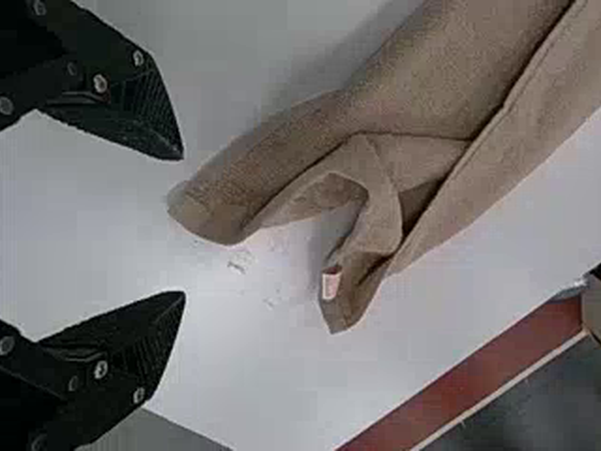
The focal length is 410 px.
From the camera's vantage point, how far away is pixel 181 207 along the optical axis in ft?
0.82

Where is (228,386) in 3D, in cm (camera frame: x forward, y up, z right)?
(36.0, -14.0, -6.2)

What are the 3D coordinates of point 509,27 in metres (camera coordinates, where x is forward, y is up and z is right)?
(0.253, 0.129, 0.136)

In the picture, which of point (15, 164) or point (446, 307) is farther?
point (446, 307)

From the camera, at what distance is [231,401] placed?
1.221 ft

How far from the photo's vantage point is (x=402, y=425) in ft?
7.86

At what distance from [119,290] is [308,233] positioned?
0.433ft

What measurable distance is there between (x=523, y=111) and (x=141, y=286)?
28.7 centimetres

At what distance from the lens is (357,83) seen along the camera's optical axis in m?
0.25

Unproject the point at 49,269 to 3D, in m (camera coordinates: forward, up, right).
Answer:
(0.253, -0.026, -0.149)

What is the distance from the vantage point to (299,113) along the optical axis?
0.804 ft

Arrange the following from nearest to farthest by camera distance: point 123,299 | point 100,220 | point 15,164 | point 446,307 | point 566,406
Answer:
point 15,164, point 100,220, point 123,299, point 446,307, point 566,406

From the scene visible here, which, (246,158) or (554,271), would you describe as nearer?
(246,158)

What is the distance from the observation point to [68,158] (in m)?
0.22

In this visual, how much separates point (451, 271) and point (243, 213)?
22.3cm

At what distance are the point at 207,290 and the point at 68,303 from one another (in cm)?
8.5

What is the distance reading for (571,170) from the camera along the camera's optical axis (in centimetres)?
36.6

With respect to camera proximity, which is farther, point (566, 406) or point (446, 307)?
point (566, 406)

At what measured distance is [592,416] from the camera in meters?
3.77

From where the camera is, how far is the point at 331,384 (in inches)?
16.21

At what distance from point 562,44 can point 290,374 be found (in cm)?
34.1

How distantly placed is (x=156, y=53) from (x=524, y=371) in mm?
3037

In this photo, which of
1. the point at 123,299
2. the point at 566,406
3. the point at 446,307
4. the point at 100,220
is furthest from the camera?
the point at 566,406
